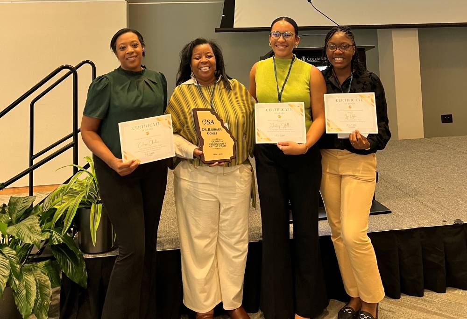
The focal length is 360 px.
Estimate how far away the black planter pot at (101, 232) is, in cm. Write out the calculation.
Edge pixels: (89, 208), (89, 254)
True span: about 25.0 cm
Apparent span = 254 - 208 = 46 px
Distance = focal length * true span / apparent span = 360 * 25.0 / 46 = 195.7 cm
